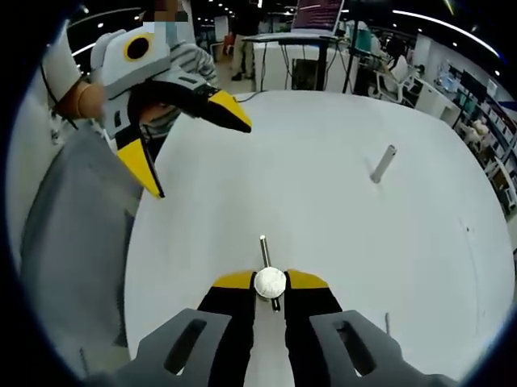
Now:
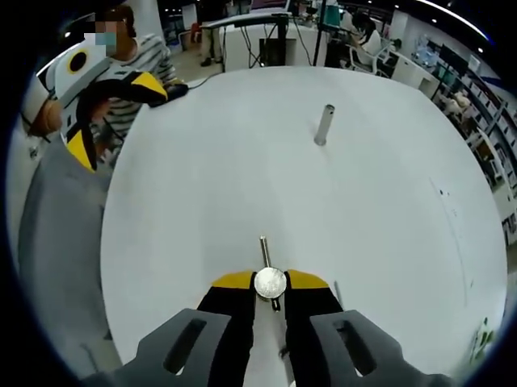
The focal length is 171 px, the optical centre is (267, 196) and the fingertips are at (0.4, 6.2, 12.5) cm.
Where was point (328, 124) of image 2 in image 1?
[387, 164]
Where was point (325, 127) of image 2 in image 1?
[384, 167]
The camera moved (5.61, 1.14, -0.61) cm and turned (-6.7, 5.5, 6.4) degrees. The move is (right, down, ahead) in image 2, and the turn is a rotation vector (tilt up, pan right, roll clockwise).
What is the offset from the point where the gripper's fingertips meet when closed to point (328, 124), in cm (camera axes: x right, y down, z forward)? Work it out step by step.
In image 1: (387, 164)
Lens distortion: too large to triangulate
Depth by eye ≈ 19.9 cm
Right of the camera ≈ 8.0 cm
Down from the camera ≈ -9.4 cm
From the fingertips = (right, down, depth) − fingertips = (8.0, -9.4, 19.9) − (0.4, 6.2, 12.5) = (7.6, -15.6, 7.4) cm
Would the fingertips close on that exact spot? no
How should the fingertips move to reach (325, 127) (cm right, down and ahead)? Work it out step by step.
In image 1: (384, 167)
Lens distortion: too large to triangulate
Depth by eye ≈ 20.5 cm
Right of the camera ≈ 7.8 cm
Down from the camera ≈ -9.1 cm
From the fingertips = (right, down, depth) − fingertips = (7.8, -9.1, 20.5) − (0.4, 6.2, 12.5) = (7.4, -15.3, 8.0) cm
Would the fingertips close on that exact spot? no
